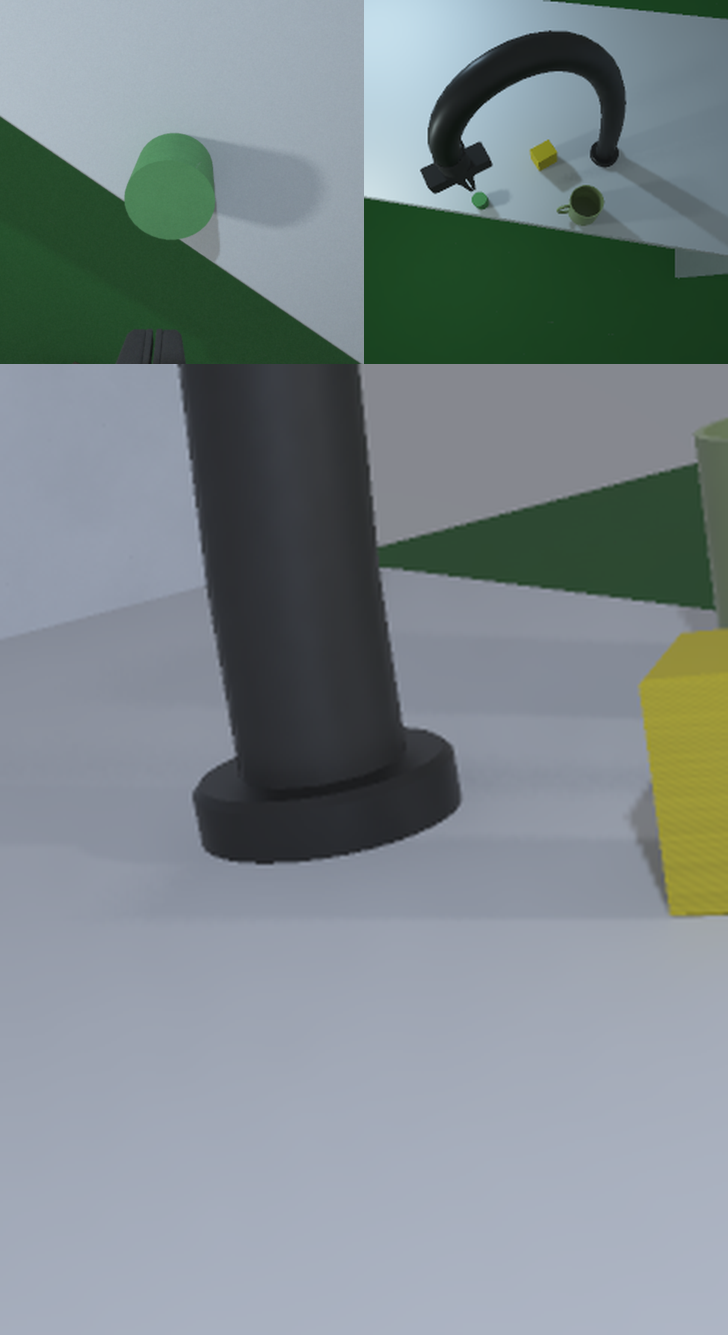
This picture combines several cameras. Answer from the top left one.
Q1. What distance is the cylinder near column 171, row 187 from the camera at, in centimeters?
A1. The camera is 17.0 cm from the cylinder near column 171, row 187.

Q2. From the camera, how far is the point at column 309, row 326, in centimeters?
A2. It's about 26.0 cm away.

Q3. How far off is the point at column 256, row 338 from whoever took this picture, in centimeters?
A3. Roughly 123.5 cm from the viewpoint.

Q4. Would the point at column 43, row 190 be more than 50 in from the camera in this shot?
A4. Nope.

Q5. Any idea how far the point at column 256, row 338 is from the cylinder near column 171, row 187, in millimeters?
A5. The distance is about 1223 mm.

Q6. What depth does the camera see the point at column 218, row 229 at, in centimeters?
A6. Approximately 22.6 cm.

